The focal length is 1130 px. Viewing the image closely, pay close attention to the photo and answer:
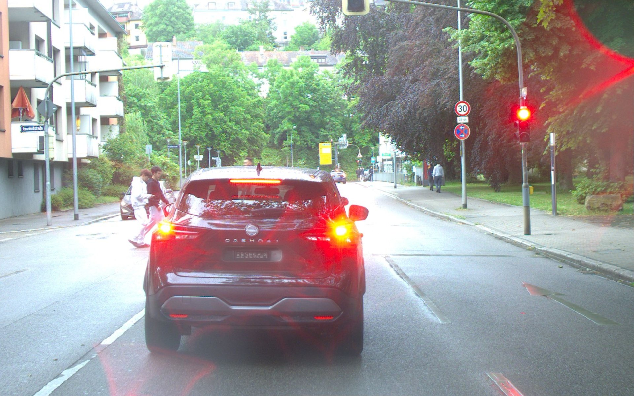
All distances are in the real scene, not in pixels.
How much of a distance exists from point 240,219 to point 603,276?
10.5 meters

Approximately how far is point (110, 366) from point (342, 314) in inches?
74.9

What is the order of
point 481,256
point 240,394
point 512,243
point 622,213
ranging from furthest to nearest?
point 622,213, point 512,243, point 481,256, point 240,394

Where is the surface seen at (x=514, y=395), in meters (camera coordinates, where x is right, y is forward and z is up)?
(1.41, 8.01, -1.42)

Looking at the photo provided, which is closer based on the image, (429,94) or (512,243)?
(512,243)

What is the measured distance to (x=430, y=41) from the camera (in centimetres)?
5384

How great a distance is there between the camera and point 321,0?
6816 centimetres

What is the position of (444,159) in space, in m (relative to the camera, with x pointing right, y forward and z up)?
(8.41, 73.31, 2.20)

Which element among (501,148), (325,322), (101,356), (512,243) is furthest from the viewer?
(501,148)

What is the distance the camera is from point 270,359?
9.15 metres

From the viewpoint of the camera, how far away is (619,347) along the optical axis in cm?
1035

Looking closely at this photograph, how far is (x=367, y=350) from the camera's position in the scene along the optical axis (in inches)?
355

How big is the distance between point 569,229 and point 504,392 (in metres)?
21.7

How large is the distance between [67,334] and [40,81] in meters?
36.1

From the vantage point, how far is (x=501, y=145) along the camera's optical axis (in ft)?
186

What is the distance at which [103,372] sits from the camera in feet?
28.8

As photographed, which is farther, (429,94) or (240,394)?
(429,94)

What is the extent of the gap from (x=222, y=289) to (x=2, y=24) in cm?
3581

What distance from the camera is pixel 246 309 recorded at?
28.7ft

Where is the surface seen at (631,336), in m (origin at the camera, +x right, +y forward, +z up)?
(3.11, 11.11, -1.39)

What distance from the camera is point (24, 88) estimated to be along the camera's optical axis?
156 feet

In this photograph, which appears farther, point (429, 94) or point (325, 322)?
point (429, 94)

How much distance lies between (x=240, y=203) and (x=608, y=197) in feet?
87.2
